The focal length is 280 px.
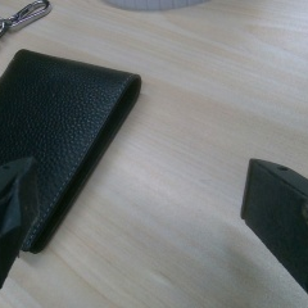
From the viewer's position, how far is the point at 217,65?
18.4 cm

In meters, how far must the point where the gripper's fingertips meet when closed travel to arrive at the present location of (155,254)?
0.04

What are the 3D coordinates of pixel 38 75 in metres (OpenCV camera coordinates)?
(-0.076, -0.053, 0.177)

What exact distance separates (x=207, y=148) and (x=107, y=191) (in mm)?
58

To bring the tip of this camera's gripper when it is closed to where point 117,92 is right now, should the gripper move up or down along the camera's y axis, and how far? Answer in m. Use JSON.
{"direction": "up", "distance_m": 0.042}

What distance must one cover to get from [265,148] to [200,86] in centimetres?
5.4

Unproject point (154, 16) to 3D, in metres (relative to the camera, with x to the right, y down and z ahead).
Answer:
(0.000, -0.107, 0.217)

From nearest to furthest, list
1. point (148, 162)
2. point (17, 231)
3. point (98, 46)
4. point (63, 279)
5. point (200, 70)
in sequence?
1. point (17, 231)
2. point (63, 279)
3. point (148, 162)
4. point (200, 70)
5. point (98, 46)

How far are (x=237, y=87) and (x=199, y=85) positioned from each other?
2.2cm

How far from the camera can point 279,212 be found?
0.09 meters

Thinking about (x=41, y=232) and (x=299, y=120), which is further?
(x=299, y=120)

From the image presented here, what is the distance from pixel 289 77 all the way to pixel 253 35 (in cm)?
4.2

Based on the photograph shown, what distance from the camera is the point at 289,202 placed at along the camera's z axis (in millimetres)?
80

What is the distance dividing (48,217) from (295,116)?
139mm

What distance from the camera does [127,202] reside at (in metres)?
0.14

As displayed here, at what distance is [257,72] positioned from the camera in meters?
0.18

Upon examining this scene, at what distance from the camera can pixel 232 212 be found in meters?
0.14

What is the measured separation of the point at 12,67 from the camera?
18.5cm

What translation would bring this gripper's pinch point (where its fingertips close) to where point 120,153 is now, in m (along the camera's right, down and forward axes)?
(-0.012, -0.007, 0.047)

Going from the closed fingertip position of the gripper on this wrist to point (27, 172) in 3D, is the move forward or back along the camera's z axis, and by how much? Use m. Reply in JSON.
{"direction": "back", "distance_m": 0.032}

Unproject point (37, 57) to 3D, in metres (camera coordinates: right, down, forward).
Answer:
(-0.081, -0.068, 0.186)

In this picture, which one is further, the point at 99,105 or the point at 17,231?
the point at 99,105

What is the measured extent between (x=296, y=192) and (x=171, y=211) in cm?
7.0

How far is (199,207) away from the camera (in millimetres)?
139

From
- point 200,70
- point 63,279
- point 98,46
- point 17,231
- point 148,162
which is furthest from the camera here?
point 98,46

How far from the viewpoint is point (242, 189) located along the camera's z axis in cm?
14.2

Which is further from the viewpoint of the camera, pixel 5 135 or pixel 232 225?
pixel 5 135
